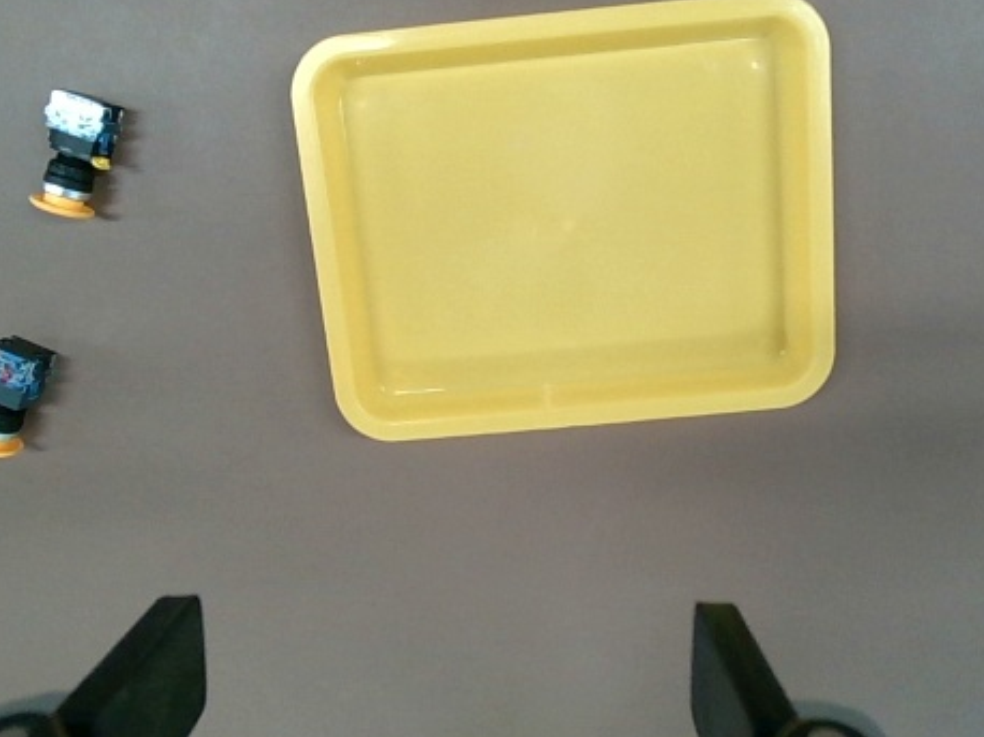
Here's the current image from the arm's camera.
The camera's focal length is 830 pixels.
**How far does the hand need to go straight ahead to be even with the yellow tray at (x=574, y=26)? Reply in plain English.**
Along where the gripper points, the separation between its tips and the yellow tray at (x=574, y=26) is 36.9 centimetres.

**Please say if the yellow tray at (x=574, y=26) is on the left or right of the tool. Reply in plain English.**
Relative to the gripper, the yellow tray at (x=574, y=26) is on the right.

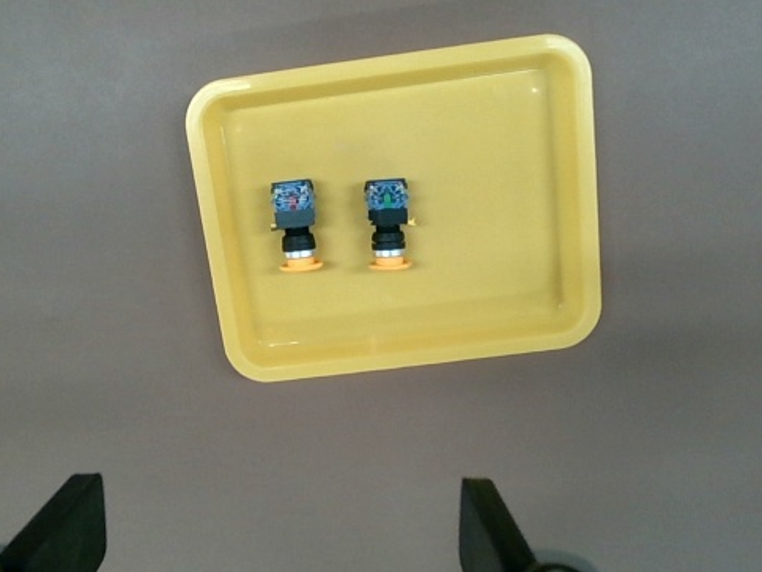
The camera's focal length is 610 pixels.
**How far does the hand need to go straight ahead to be even with the yellow tray at (x=484, y=317)? Reply in plain English.**
Along where the gripper points, the separation between its tips and the yellow tray at (x=484, y=317) is 39.4 centimetres.

**Please say if the yellow tray at (x=484, y=317) is on the left or right of the tool. Reply in plain English.**
Relative to the gripper, the yellow tray at (x=484, y=317) is on the right.

